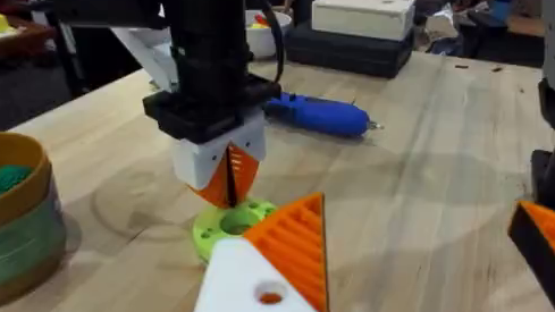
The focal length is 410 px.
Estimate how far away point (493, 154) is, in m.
0.568
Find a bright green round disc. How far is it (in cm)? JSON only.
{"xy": [235, 224], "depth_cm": 41.9}
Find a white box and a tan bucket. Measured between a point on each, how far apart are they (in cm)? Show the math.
White box: at (362, 15), depth ≈ 78.0 cm
Tan bucket: at (9, 233), depth ≈ 31.3 cm
Offset across the image ≈ 48.0 cm
Depth offset = 78.0 - 31.3 = 46.7 cm
Total distance = sqrt(offset across the image^2 + depth offset^2) = sqrt(48.0^2 + 46.7^2) = 67.0 cm
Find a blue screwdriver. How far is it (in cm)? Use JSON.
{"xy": [316, 112], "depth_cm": 57.9}
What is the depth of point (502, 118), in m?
0.660
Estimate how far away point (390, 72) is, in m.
0.775
